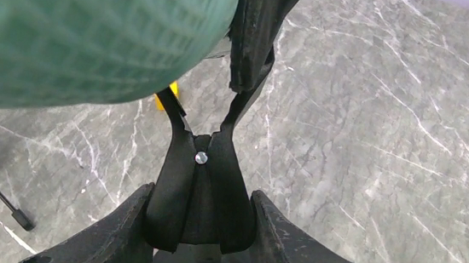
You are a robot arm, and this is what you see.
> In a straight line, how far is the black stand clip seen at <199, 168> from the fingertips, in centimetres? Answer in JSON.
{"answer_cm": 3.2}
